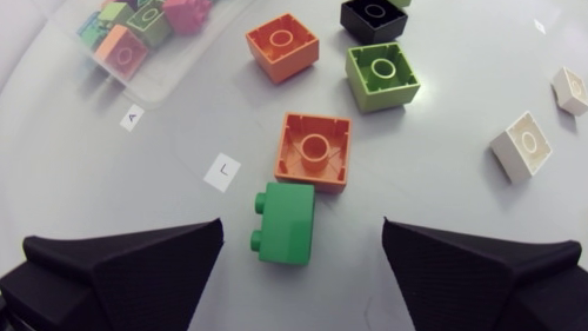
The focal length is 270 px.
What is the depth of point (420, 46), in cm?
16.2
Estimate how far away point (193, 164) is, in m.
0.143
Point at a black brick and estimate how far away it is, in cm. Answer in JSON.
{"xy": [373, 15], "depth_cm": 14.5}
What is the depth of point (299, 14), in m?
0.177
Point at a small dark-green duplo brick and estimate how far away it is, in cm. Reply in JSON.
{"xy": [287, 225], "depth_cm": 9.9}
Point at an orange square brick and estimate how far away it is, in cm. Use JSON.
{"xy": [315, 152], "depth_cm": 12.8}
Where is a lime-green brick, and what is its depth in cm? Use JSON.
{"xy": [382, 74], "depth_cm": 14.0}
